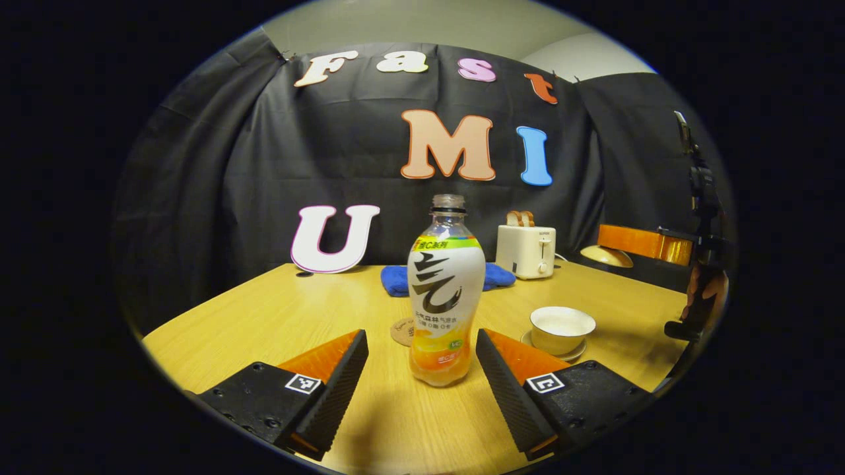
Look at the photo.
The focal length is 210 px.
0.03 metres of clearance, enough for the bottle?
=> no
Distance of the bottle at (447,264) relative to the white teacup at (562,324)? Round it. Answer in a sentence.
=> They're about 0.21 metres apart.
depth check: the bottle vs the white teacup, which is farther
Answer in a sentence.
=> It would be the white teacup.
